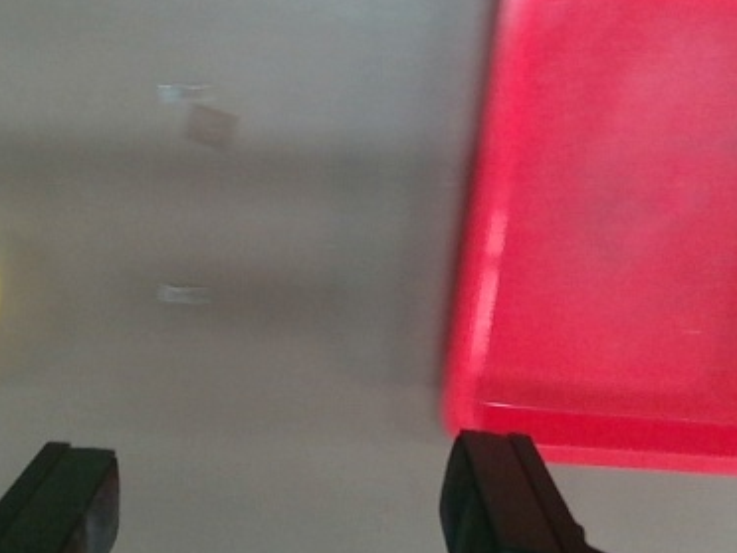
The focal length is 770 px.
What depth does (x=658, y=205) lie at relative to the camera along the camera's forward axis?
1.642 feet

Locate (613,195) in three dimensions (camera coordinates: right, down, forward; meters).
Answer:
(0.157, -0.053, 0.496)

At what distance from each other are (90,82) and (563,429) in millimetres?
382

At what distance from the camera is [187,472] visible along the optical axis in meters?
0.54

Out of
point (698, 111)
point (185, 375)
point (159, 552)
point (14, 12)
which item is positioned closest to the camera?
point (14, 12)

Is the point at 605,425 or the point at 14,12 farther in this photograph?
the point at 605,425

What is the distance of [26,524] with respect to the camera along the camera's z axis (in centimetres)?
18.2

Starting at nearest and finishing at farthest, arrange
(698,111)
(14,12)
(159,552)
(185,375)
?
(14,12) → (698,111) → (185,375) → (159,552)

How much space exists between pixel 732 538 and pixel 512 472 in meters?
0.46

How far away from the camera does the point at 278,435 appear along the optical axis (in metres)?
0.54

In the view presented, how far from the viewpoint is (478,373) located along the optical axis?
20.69 inches

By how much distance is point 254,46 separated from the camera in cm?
45.3

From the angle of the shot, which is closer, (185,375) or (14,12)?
(14,12)

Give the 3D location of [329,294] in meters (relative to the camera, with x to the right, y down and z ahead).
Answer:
(-0.026, 0.011, 0.507)

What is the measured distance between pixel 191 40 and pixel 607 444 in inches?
14.75

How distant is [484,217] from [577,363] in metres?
0.14

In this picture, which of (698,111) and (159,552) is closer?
(698,111)

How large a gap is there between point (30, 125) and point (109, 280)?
0.361 ft

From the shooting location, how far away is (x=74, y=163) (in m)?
0.47

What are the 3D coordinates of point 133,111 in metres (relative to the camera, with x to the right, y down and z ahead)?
(-0.145, -0.102, 0.462)

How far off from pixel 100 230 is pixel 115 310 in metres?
0.06

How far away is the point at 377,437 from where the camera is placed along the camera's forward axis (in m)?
0.54

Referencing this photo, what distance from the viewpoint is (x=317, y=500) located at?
55.7 cm
